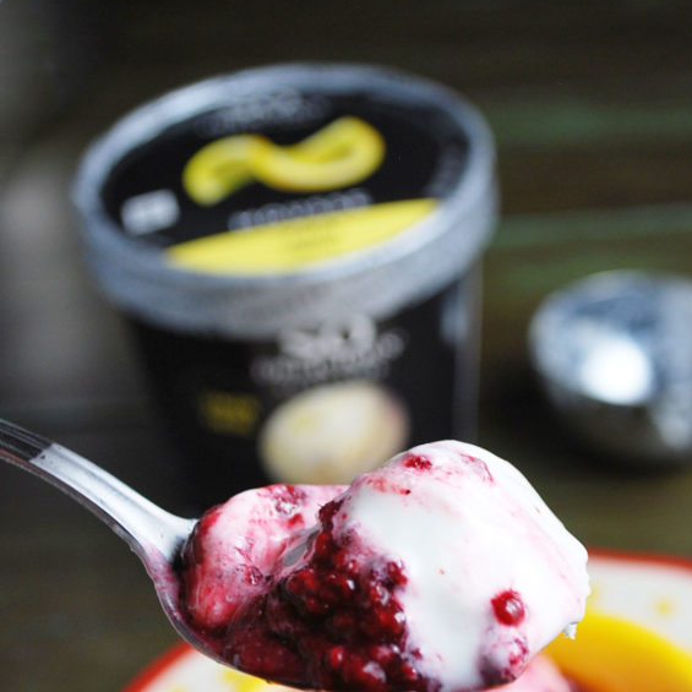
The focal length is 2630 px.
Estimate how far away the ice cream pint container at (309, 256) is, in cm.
59.8
